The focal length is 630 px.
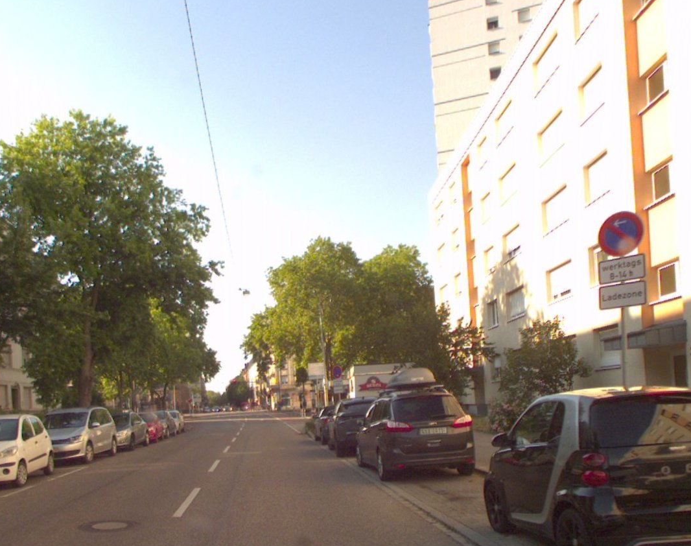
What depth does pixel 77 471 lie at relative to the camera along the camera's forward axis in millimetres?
14615

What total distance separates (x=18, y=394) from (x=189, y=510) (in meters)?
42.4

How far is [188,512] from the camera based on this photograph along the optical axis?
27.0 feet

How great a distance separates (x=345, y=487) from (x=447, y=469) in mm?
3000

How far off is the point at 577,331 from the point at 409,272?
46.0 metres

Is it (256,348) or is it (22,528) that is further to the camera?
(256,348)

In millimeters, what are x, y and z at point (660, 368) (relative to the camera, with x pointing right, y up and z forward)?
(8992, -2874, 19652)

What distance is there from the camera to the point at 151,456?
1822 cm

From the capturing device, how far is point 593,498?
5.19 m

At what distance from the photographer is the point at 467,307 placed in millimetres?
38960

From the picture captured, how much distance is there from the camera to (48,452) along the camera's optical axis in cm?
1378

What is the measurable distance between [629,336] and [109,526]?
1550 cm

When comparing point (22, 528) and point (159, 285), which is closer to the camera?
point (22, 528)

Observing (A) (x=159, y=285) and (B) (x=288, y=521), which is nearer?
(B) (x=288, y=521)

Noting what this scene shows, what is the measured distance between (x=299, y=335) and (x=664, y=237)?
151 ft

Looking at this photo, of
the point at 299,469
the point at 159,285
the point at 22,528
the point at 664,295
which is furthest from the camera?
the point at 159,285

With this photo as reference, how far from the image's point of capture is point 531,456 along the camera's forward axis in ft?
19.1

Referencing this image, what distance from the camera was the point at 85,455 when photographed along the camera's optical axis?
1649 centimetres

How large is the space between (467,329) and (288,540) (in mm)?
27469

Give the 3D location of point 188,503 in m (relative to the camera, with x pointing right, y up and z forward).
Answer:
(-2.42, -3.46, 9.04)

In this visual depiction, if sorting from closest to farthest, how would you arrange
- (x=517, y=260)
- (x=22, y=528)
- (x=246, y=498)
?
(x=22, y=528), (x=246, y=498), (x=517, y=260)

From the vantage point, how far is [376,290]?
70.5 m

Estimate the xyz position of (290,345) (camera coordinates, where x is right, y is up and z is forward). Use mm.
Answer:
(-5704, -7129, 62686)
